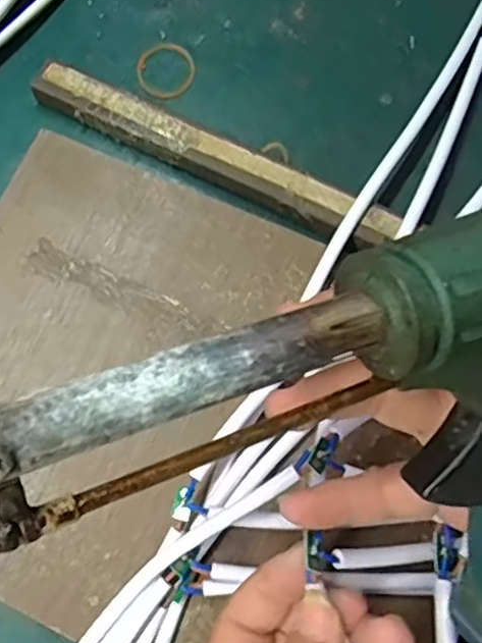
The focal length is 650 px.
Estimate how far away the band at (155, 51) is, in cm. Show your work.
Edges: (135, 71), (196, 71)
Physical span ≈ 3.2 cm
Span in the image = 196 - 135 = 61 px
Depth = focal length × physical span / span in the image = 650 × 3.2 / 61 = 34.1 cm
